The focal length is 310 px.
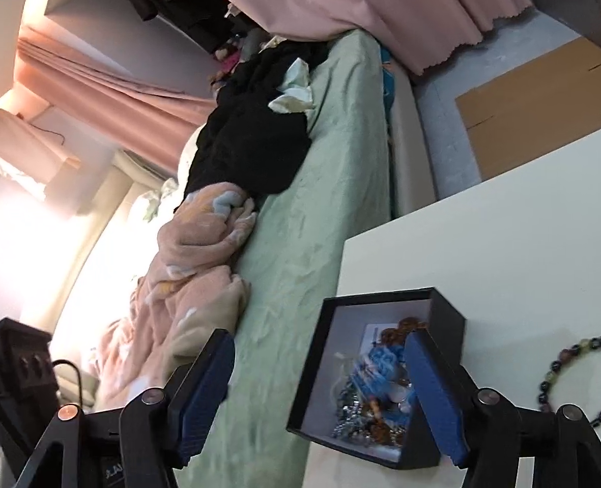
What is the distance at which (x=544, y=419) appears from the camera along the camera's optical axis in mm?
56

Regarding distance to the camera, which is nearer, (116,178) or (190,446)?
(190,446)

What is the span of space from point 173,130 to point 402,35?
62.93 inches

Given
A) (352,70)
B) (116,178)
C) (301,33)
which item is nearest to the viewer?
(352,70)

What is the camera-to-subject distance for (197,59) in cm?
216.1

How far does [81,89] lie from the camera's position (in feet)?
5.468

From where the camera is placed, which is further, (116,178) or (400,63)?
(116,178)

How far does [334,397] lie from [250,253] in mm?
395

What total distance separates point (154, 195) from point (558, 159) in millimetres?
2322

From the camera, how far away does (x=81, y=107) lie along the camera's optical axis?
179.0cm

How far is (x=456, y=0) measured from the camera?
0.940 metres

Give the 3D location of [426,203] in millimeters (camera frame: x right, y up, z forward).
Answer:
(300, 98, 705)

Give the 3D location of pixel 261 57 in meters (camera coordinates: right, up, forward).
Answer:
(-0.169, 0.773, 1.132)

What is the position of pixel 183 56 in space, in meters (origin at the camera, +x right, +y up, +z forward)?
(-0.953, 1.497, 2.061)

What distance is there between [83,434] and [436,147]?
1207 mm

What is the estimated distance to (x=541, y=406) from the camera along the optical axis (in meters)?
0.132

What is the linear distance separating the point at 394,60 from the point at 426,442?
4.779ft

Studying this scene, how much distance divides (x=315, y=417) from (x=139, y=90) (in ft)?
7.024

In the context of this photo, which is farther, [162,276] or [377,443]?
[162,276]

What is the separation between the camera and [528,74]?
814 millimetres

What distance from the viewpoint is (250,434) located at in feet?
1.068

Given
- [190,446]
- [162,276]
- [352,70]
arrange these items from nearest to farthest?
[190,446], [162,276], [352,70]

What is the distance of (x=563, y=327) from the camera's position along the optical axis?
147 mm
